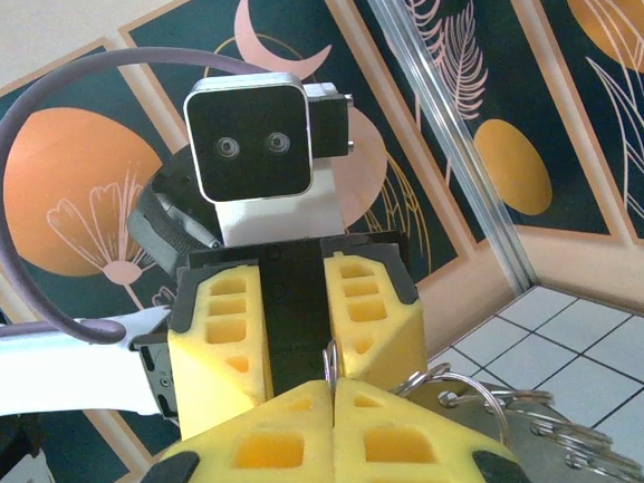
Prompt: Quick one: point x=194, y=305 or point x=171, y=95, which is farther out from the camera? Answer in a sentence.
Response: Of the pair point x=171, y=95 and point x=194, y=305, the one farther out is point x=171, y=95.

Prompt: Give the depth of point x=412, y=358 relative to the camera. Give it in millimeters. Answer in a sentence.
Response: The distance from the camera to point x=412, y=358 comes out to 118 millimetres.

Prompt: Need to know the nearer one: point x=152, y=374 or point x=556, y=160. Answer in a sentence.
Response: The nearer to the camera, of point x=152, y=374 and point x=556, y=160, is point x=152, y=374.

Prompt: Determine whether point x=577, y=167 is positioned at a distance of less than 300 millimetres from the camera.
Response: no

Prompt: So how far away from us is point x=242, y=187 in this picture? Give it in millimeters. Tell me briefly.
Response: Point x=242, y=187 is at a depth of 172 millimetres.

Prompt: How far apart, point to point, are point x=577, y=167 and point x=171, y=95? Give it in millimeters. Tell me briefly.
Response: The distance of point x=577, y=167 from point x=171, y=95 is about 614 millimetres.

